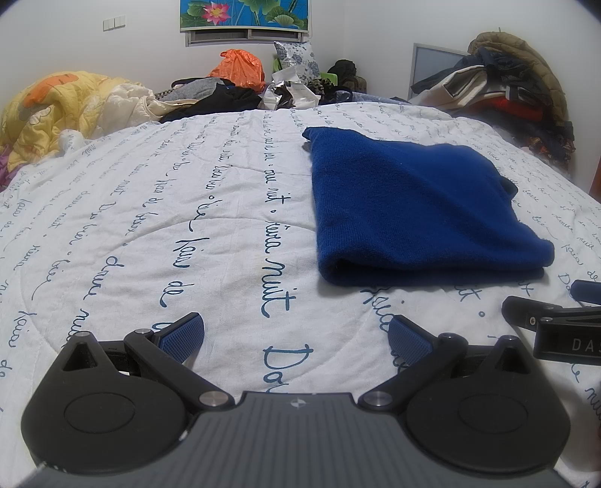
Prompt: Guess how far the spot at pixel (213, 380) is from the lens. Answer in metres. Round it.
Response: 0.12m

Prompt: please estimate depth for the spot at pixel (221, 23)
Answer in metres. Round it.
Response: 1.64m

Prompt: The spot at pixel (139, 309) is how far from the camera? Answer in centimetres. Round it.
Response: 15cm

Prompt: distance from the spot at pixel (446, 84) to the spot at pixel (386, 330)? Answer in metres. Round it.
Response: 1.73m

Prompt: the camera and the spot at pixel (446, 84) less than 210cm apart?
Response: yes

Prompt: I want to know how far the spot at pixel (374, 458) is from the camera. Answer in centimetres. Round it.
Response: 4cm

